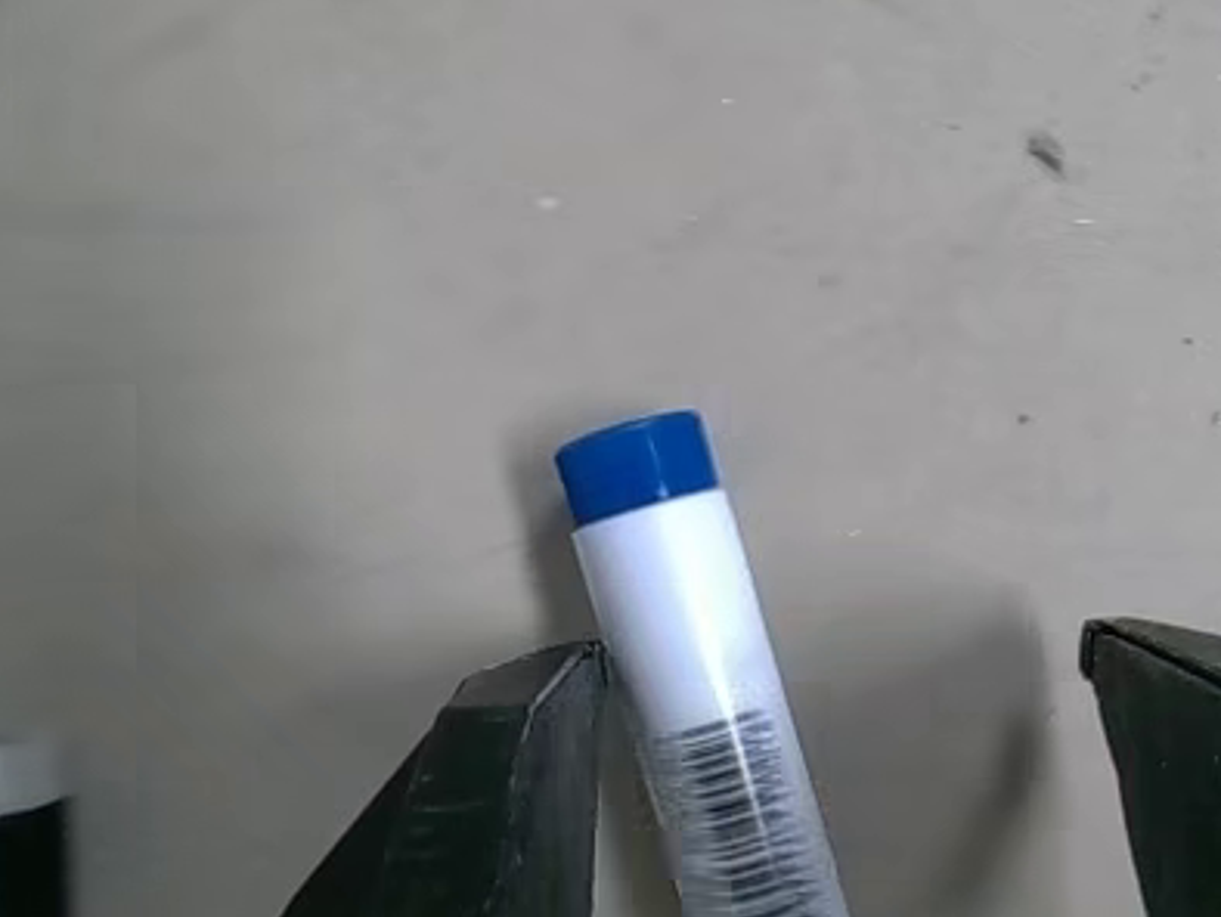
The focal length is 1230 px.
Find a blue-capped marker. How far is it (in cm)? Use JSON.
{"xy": [723, 797], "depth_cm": 10.6}
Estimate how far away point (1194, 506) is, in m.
0.123
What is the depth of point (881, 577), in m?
0.120
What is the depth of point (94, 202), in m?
0.115
